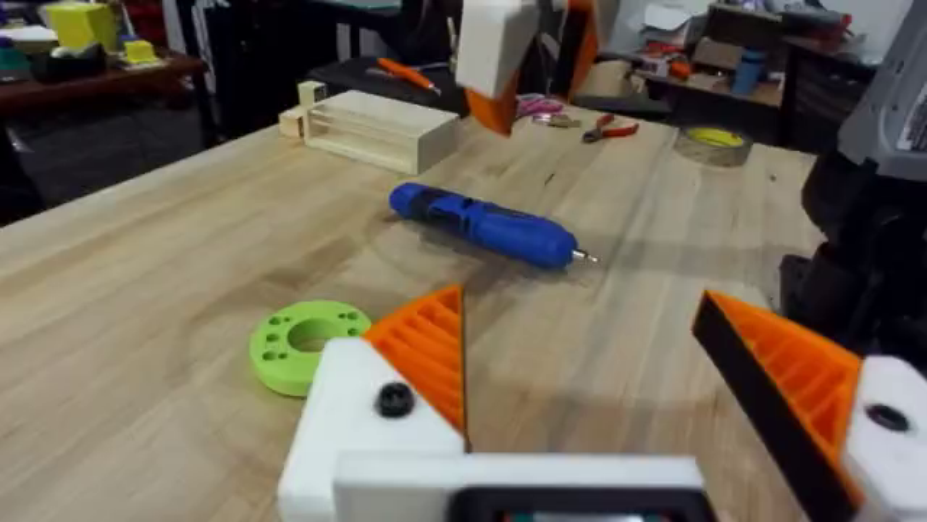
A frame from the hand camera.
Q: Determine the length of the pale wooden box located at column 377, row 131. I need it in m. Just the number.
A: 0.208
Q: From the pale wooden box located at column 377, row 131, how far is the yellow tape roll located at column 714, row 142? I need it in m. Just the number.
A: 0.492
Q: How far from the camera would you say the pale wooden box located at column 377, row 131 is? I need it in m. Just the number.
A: 0.699
